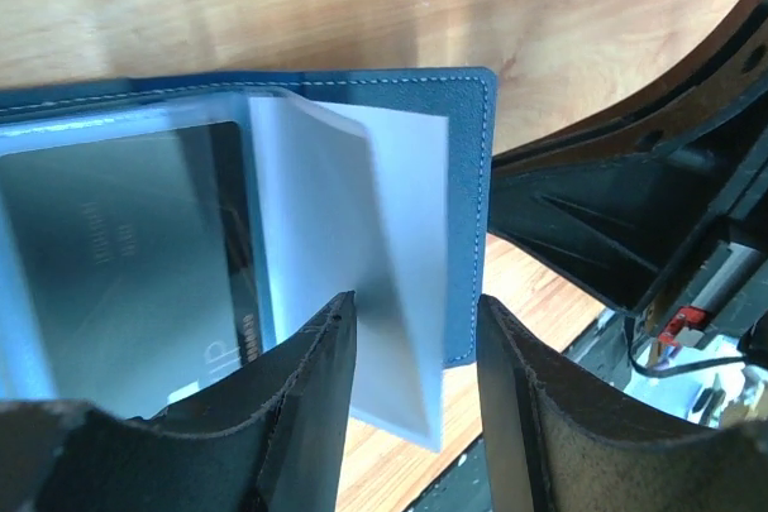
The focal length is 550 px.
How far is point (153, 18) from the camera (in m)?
0.13
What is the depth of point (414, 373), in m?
0.15
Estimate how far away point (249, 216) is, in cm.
15.5
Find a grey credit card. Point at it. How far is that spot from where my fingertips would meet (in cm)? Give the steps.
Where the fingertips would meet: pixel (414, 304), depth ≈ 14.9 cm
Grey credit card: pixel (109, 200), depth ≈ 12.5 cm
Ahead = object depth - fingertip depth = 12.5 - 14.9 = -2.4 cm
Right of the fingertips ≈ -7.0 cm
Down from the fingertips ≈ -2.7 cm
Total distance = √(ahead² + right² + down²) = √((-2.4)² + (-7.0)² + (-2.7)²) = 7.9 cm
